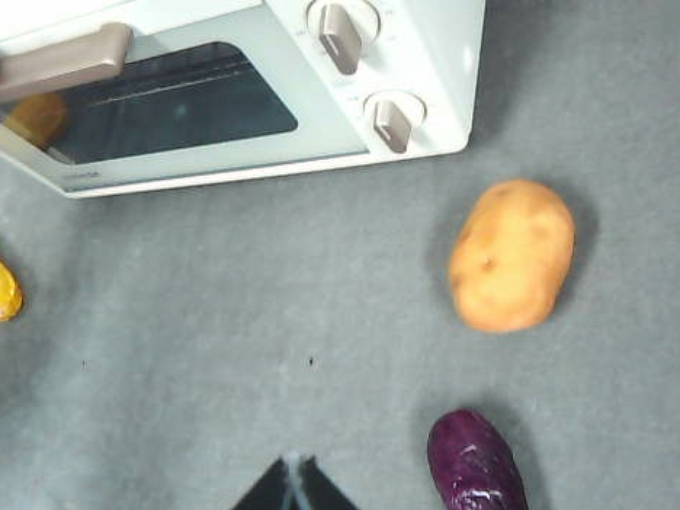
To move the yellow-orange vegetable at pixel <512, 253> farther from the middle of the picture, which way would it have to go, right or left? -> right
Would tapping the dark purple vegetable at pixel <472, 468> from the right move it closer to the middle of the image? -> yes
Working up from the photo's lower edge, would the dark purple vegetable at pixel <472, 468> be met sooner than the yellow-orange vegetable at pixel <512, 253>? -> yes
